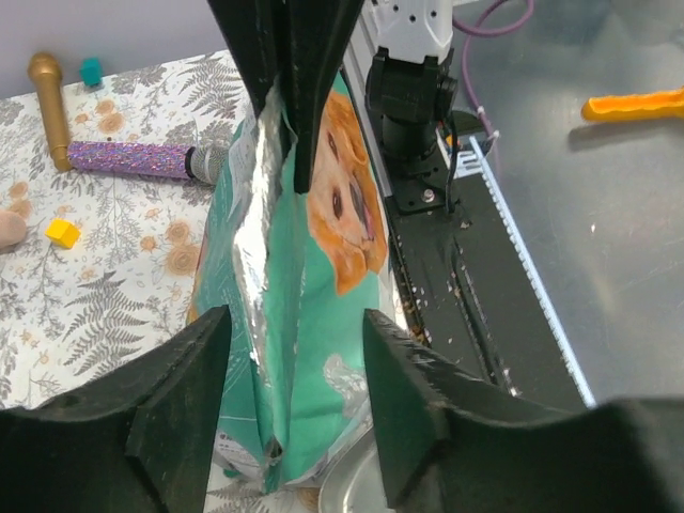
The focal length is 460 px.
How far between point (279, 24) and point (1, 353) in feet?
1.796

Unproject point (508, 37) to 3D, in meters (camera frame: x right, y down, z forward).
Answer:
(0.235, -0.312, 0.677)

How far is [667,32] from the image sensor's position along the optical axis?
0.655 metres

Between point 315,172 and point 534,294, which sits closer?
point 315,172

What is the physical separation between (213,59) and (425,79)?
1.342ft

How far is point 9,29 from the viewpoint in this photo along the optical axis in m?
0.651

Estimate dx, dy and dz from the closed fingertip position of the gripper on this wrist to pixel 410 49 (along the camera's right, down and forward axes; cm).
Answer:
(7.9, -21.3, 28.8)

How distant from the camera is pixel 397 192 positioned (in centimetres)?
54.6

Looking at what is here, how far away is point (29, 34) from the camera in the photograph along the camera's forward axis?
0.665 m

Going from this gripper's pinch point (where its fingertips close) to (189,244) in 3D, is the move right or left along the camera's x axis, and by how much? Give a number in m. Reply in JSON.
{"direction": "left", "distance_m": 0.169}

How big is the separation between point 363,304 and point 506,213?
33.2 centimetres

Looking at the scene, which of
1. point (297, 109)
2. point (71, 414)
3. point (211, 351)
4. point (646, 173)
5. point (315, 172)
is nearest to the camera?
point (71, 414)

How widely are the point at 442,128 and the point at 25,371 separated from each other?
57.8cm

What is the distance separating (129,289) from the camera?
51.8 cm

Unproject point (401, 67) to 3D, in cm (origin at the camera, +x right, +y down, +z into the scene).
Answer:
(5.6, -18.2, 45.2)

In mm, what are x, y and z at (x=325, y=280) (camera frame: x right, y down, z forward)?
(-8, 11, 214)

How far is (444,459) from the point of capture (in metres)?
0.067

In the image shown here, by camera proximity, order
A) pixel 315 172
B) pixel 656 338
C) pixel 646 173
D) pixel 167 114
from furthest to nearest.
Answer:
1. pixel 167 114
2. pixel 646 173
3. pixel 656 338
4. pixel 315 172

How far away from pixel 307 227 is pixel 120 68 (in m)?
0.727

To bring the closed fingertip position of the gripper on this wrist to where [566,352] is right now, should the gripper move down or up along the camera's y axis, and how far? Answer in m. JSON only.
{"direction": "down", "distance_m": 0.071}

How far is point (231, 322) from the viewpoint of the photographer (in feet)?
0.468

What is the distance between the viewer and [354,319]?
0.829ft

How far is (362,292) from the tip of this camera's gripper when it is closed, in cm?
11.4

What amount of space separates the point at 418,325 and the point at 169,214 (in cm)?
33.3

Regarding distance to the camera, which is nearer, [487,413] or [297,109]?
[487,413]

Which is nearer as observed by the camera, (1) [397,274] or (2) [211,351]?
(2) [211,351]

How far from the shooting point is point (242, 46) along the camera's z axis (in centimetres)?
12.4
